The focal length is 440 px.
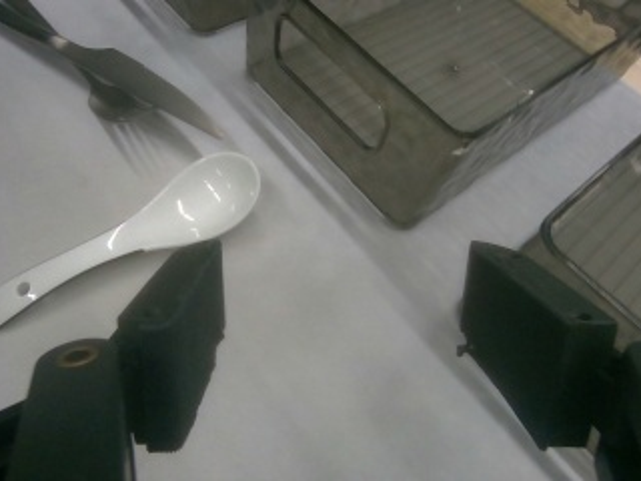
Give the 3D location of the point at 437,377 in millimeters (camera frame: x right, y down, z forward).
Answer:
(54, 64, 204)

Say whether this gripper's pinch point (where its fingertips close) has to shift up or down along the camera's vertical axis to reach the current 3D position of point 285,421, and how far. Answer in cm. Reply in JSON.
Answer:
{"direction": "down", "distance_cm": 7.0}

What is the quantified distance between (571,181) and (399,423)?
0.194 metres

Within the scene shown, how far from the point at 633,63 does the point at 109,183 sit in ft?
1.221

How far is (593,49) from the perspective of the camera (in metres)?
0.350

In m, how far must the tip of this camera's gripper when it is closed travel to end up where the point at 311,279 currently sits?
0.106

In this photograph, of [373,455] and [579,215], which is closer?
[373,455]

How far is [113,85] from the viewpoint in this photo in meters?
0.238

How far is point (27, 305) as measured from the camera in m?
0.177

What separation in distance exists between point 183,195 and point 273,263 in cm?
5.6

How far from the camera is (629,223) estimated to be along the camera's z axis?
0.885 ft

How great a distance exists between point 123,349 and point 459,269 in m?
0.199

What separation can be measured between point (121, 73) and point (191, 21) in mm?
74

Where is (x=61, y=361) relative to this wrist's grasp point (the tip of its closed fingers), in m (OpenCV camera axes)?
(-0.043, 0.011, -0.050)

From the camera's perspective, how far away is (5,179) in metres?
0.214

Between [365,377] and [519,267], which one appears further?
[365,377]

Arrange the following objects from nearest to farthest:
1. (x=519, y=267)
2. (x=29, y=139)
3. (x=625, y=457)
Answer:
(x=625, y=457)
(x=519, y=267)
(x=29, y=139)

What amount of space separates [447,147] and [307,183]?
0.286 ft

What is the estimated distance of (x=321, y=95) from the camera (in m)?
0.273

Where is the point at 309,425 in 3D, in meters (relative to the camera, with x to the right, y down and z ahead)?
(-0.005, 0.079, 0.184)

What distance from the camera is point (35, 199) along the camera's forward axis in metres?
0.212

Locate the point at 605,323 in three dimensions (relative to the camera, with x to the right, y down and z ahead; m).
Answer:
(0.043, 0.013, 0.068)

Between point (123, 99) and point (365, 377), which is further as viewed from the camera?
point (123, 99)

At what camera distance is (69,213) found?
0.211 m

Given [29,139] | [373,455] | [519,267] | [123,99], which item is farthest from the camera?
[123,99]

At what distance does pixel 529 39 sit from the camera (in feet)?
1.141

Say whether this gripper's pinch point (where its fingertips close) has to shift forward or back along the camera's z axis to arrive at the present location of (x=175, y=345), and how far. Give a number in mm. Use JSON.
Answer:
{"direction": "back", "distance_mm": 46}
